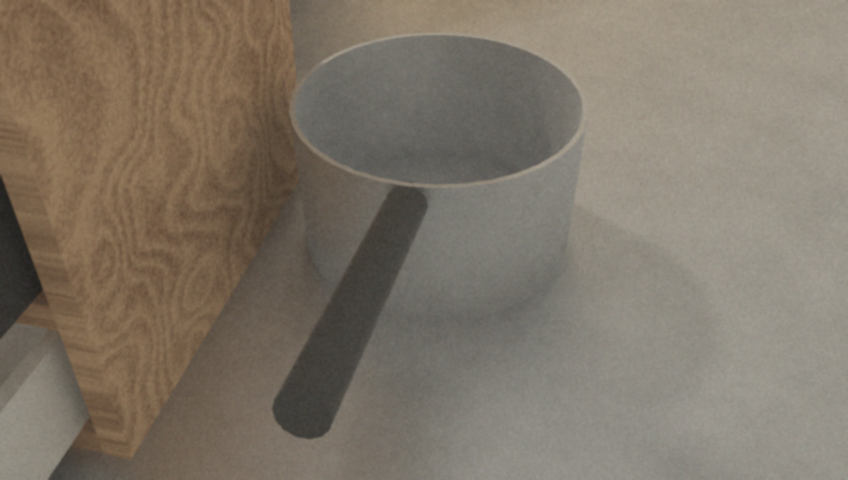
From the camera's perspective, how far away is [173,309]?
0.453 metres

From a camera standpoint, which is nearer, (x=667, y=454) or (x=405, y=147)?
(x=667, y=454)

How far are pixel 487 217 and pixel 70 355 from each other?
0.210 m

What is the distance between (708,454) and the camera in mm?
435

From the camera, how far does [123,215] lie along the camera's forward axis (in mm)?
391

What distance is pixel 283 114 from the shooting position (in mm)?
563

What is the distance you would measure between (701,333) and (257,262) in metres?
0.264

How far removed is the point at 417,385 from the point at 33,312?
0.629ft

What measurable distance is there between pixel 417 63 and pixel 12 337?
0.294 m

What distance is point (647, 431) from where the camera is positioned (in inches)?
17.56

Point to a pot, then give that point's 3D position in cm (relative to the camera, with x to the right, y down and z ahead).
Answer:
(464, 231), at (2.1, -0.4, 46.4)

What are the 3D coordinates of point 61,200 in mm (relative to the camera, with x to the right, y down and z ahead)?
(-140, -15, 345)

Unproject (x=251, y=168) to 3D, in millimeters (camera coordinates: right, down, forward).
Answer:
(-102, -42, 525)

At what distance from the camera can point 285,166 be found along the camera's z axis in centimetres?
58.0

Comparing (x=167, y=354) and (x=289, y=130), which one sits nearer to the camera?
(x=167, y=354)

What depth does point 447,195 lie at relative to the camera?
17.63 inches

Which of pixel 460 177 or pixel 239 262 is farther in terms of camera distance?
pixel 460 177

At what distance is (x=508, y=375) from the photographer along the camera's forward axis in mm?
475
